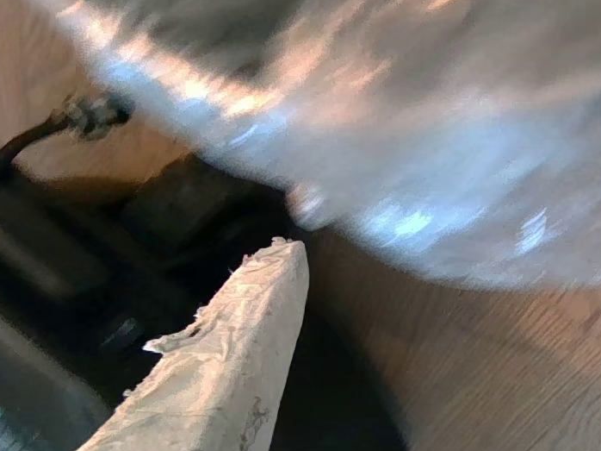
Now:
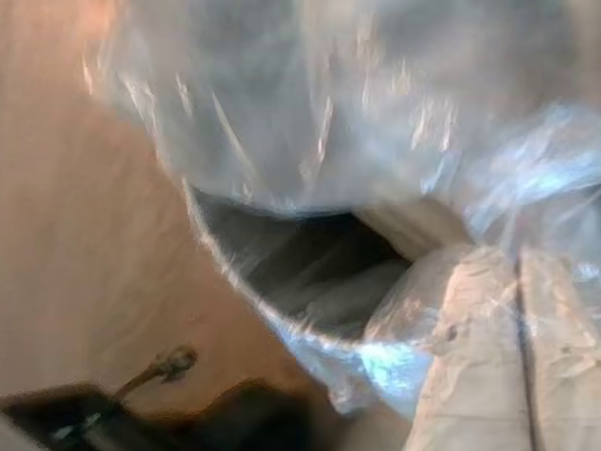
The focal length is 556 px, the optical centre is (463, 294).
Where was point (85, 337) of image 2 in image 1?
[5, 65]
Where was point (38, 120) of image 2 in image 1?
out of view
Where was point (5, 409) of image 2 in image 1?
out of view
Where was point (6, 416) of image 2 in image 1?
out of view
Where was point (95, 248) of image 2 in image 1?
out of view
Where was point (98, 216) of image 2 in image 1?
out of view
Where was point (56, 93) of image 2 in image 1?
out of view
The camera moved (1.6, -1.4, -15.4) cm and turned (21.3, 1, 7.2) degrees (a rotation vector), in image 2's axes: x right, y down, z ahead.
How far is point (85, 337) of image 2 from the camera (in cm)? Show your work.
Match in image 1: (5, 65)
Lens distortion: small
Corrected for the turn = (5, 65) rotated by (-21.3, -1, -7.2) degrees = (5, 337)
Shift in x = 5 − 85 = -80 px
Pixels from centre = 5 − 463 = -458 px
Depth = (focal length × move right − pixels from centre × move ahead) ÷ shift = (556 × 1.6 − (-458) × (-15.4)) ÷ (-80) = (889.6 − 7053.2) ÷ (-80) = -6163.6 ÷ (-80) = 77.0 cm
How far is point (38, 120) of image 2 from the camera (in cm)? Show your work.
Match in image 1: out of view, so can't triangulate
Depth by eye ≈ 74.0 cm
